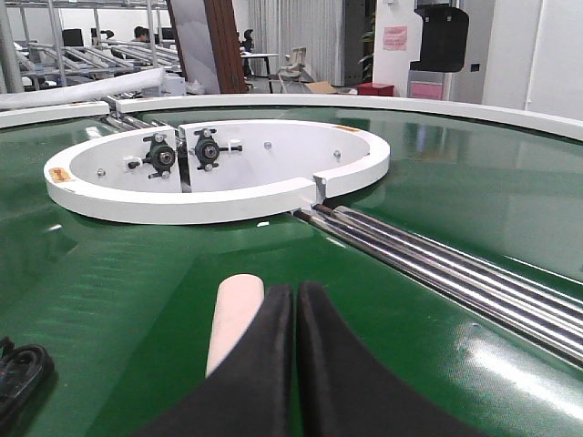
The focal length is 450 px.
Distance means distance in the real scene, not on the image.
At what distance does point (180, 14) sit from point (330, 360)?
235.9 cm

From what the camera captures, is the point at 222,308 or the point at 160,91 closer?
the point at 222,308

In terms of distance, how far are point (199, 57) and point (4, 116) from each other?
106.3 centimetres

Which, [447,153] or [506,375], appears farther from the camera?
[447,153]

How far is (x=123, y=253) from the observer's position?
550mm

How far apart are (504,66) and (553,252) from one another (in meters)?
3.184

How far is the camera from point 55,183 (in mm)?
684

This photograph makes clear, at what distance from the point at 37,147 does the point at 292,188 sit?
74.4cm

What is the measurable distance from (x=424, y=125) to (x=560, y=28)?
2.329m

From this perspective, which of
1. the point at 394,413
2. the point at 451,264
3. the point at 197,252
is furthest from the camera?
the point at 197,252

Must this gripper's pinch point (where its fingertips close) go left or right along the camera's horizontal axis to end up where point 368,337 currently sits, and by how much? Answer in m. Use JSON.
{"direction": "right", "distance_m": 0.066}

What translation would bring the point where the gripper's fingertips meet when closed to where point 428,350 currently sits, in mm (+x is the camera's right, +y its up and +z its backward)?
(113, -93, -258)

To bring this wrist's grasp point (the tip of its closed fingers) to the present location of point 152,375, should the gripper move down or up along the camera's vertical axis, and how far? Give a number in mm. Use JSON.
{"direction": "down", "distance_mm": 106}

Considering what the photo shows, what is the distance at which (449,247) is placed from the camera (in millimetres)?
562

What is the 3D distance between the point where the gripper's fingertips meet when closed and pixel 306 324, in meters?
0.024

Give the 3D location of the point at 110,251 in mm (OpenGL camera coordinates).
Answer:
(-222, -60, -556)

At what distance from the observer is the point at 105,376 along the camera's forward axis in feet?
1.173

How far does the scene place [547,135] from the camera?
1.130 m

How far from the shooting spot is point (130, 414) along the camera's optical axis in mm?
321

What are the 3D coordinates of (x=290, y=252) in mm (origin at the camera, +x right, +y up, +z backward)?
(-3, -60, -550)

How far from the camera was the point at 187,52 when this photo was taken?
2.266 m

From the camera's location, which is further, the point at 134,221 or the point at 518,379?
the point at 134,221

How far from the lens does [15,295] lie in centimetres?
46.8

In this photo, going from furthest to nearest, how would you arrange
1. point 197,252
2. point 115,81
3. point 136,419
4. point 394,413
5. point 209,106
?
1. point 115,81
2. point 209,106
3. point 197,252
4. point 136,419
5. point 394,413

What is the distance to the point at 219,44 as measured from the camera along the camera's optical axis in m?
1.992

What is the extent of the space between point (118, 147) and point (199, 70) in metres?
1.337

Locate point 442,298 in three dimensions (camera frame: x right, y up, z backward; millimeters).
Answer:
(149, -95, -452)
